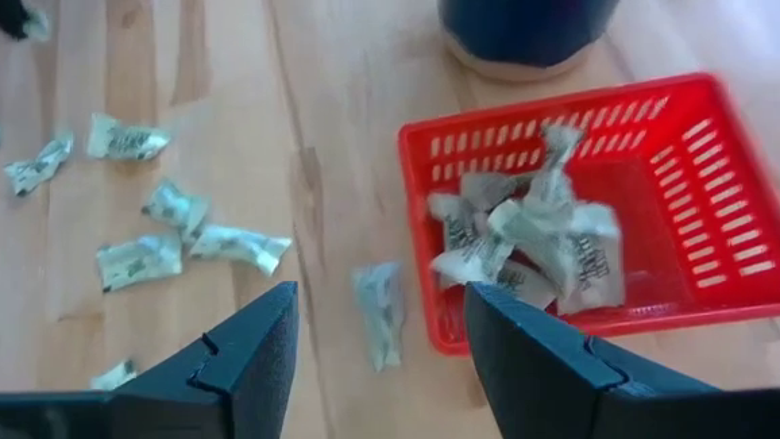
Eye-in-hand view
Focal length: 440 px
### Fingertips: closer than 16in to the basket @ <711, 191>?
yes

